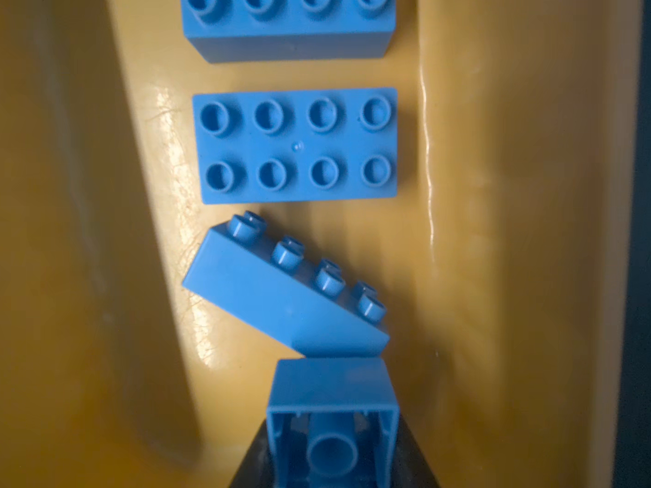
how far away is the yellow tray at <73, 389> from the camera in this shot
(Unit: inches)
about 4.4 in
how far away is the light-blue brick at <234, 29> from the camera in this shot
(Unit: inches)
about 3.6 in
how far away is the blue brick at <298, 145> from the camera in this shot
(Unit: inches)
about 3.8 in
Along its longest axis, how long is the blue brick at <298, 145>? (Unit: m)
about 0.062 m
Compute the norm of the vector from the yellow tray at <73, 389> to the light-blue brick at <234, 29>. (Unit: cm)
about 12.5 cm
